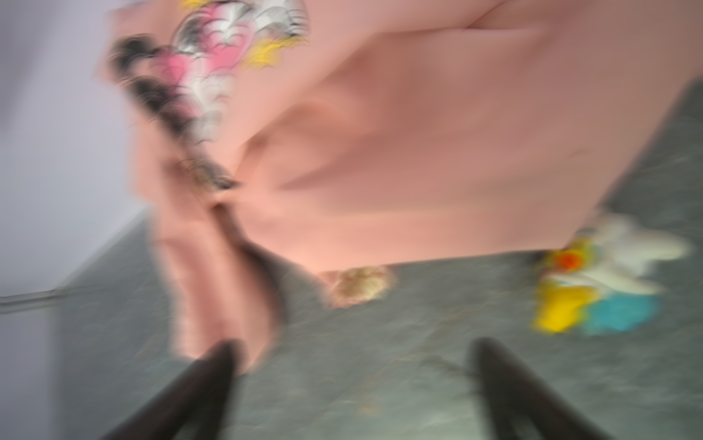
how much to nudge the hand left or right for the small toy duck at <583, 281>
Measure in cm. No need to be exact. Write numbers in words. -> Right: twelve centimetres.
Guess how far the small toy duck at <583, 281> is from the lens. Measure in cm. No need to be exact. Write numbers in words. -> Thirteen centimetres.
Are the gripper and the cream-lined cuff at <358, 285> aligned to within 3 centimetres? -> No.
